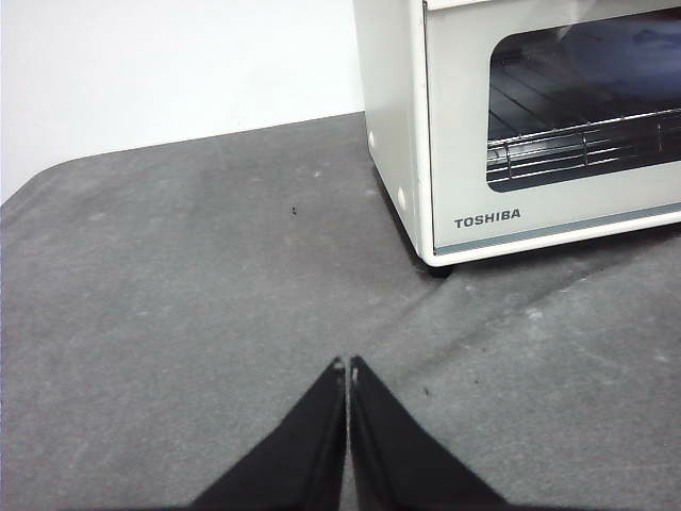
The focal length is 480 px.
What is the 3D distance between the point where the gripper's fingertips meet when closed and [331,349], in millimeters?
179

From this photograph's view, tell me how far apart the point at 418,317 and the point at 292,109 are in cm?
44.6

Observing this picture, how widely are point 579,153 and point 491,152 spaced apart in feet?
0.18

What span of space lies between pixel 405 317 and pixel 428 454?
242 millimetres

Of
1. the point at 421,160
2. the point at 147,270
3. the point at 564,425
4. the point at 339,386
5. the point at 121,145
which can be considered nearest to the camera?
the point at 339,386

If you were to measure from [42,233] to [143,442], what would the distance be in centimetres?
33.1

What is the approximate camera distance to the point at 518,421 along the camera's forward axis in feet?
0.79

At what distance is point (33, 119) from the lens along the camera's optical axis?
63.2 cm

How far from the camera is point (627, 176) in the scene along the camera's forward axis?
0.30 meters

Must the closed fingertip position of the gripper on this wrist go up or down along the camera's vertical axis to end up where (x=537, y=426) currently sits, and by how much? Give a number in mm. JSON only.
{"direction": "down", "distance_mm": 53}

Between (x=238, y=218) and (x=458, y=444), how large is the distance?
1.007 ft

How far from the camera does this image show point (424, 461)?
0.07 m

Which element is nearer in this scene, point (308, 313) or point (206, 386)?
point (206, 386)

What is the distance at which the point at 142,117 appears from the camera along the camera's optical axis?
2.125 feet

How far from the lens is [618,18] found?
24.6cm

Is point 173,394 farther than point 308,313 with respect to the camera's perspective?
No

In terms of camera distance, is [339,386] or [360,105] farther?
[360,105]

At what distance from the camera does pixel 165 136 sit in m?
0.67

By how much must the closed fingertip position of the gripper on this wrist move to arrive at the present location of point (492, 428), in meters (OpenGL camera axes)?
(0.070, -0.055, -0.115)

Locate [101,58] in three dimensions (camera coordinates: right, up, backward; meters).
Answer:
(-0.306, 0.246, -0.603)

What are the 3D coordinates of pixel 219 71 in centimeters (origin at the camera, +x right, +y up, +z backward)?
(-16.7, 23.9, -62.8)

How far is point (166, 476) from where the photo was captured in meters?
0.24

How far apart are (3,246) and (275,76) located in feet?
1.22

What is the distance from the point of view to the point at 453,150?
0.899 ft

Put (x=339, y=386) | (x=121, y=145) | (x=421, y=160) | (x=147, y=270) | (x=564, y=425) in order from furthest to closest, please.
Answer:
(x=121, y=145), (x=147, y=270), (x=421, y=160), (x=564, y=425), (x=339, y=386)

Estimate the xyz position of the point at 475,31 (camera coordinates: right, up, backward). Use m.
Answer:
(0.062, 0.111, -0.239)

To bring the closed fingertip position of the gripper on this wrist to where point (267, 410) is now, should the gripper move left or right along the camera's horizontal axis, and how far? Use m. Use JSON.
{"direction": "left", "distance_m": 0.045}
